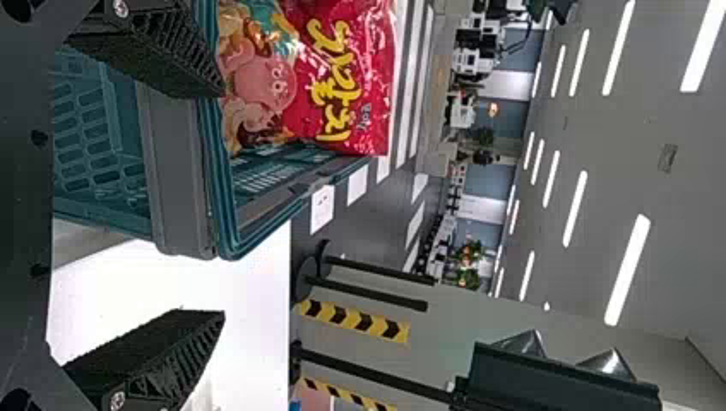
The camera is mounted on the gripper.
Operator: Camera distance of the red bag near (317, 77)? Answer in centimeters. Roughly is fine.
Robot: approx. 36 cm
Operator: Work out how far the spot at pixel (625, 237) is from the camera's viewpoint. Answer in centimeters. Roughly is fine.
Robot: approx. 390 cm
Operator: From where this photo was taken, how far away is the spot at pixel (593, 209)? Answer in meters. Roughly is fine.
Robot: approx. 5.08 m
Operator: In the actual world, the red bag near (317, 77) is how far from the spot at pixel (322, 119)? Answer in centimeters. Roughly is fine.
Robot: approx. 4 cm
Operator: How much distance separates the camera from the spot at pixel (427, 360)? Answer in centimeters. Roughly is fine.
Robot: approx. 247 cm
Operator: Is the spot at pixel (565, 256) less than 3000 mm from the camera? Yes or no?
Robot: no
